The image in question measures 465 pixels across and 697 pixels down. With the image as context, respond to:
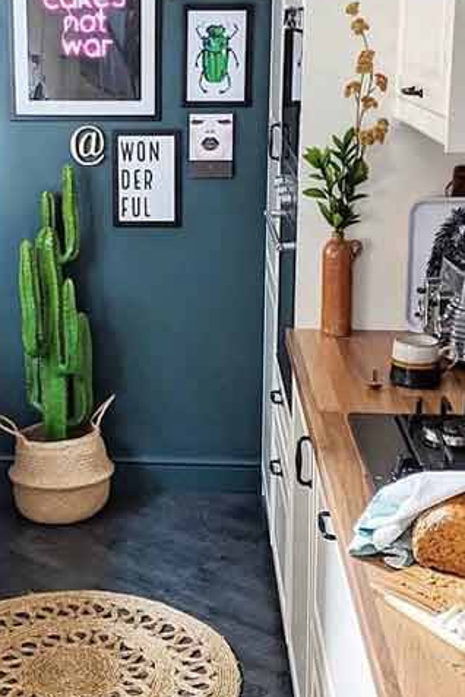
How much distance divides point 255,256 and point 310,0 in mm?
1489

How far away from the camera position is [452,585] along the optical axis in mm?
1941

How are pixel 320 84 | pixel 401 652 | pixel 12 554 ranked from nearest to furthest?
pixel 401 652 < pixel 320 84 < pixel 12 554

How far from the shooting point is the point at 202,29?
14.6 feet

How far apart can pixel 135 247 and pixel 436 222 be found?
150 centimetres

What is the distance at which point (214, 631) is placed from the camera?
3.80 m

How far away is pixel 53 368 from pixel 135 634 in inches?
41.1

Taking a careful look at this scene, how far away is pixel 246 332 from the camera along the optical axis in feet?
15.5

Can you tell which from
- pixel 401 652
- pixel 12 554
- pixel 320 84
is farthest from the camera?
pixel 12 554

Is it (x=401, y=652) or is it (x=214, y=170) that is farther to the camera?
(x=214, y=170)

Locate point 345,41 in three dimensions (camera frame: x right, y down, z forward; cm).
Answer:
(27, -74, 330)

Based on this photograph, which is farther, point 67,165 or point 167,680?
point 67,165

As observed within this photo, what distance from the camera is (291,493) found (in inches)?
133

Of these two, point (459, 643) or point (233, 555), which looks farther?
point (233, 555)

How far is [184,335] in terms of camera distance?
15.5 feet

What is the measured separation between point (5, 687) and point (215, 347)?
1.62 m

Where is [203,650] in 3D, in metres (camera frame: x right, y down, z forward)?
(-0.08, 0.80, 3.69)

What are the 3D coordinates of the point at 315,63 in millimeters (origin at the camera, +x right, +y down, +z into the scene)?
(199, -687, 3315)

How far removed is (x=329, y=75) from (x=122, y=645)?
160 centimetres

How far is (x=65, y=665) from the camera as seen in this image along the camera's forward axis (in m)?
3.59

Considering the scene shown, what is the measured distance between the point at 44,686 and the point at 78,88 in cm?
197

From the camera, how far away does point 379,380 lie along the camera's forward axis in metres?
3.00

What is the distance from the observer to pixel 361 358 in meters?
3.20
